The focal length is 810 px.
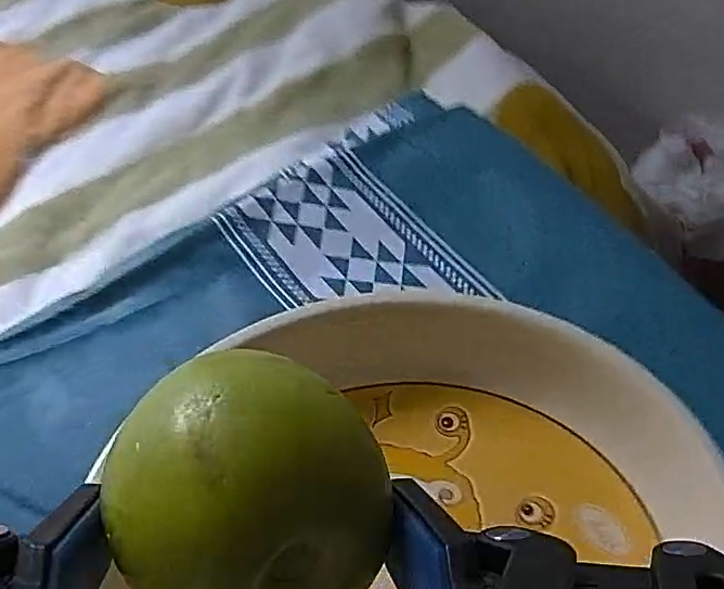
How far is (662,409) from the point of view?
0.24m

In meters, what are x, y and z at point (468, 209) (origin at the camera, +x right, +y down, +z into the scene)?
(0.045, -0.036, 0.340)

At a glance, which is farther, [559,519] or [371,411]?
[371,411]

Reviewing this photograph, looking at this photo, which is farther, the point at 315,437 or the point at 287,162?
the point at 287,162

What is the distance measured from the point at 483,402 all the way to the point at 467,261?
0.07 metres

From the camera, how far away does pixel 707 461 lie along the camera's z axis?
0.754ft

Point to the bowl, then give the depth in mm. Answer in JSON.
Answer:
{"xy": [646, 421], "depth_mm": 247}

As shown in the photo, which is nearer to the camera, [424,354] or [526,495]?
[526,495]

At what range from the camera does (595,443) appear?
0.851 feet

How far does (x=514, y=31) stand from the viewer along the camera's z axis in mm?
977

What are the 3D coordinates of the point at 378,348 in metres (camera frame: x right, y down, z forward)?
(0.006, 0.018, 0.273)

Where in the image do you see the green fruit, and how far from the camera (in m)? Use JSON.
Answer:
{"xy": [247, 499], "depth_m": 0.116}

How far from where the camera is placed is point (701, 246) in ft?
2.56

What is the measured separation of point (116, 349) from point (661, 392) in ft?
0.64

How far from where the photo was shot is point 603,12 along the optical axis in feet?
2.80

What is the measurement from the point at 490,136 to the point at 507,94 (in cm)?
31.9

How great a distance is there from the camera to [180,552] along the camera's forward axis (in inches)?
4.56

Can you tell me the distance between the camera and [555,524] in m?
0.24

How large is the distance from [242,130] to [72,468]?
470 millimetres
